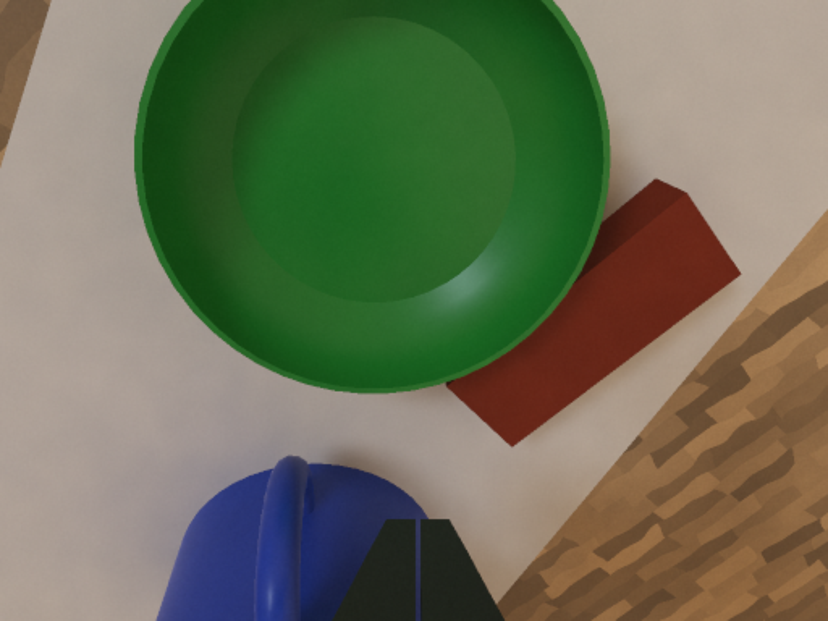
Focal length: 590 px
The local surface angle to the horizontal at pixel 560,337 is 0°.
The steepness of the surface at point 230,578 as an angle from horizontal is 90°.
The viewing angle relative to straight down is 26°.
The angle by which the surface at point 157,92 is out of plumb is 9°.
